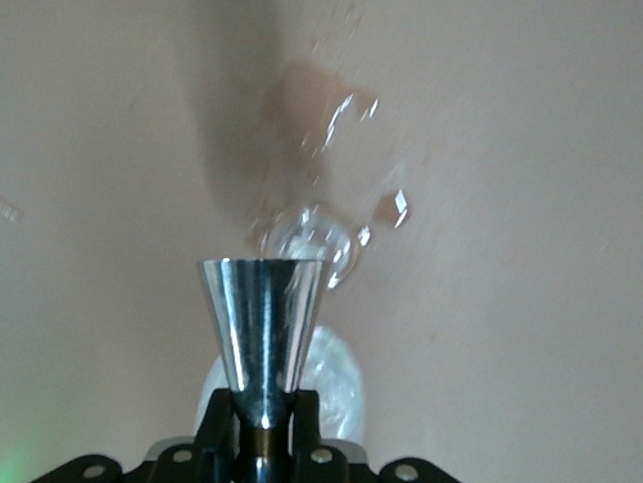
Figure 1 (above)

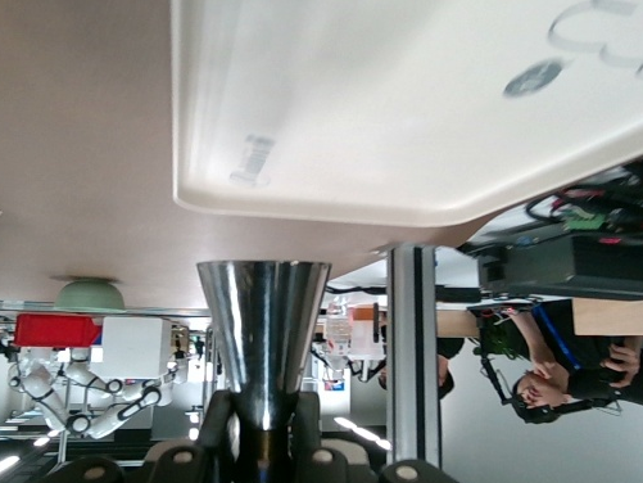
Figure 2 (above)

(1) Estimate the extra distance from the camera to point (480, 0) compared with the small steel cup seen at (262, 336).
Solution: 2.9 centimetres
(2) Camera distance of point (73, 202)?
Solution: 39.6 centimetres
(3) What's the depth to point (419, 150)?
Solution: 28.3 centimetres
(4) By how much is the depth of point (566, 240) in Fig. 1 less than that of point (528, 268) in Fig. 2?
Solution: 15.8 centimetres
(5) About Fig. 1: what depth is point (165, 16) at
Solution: 28.1 centimetres
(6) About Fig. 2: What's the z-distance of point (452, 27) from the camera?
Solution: 17.2 centimetres
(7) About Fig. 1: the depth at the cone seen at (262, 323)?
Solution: 13.7 centimetres
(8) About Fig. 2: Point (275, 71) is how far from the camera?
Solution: 19.9 centimetres
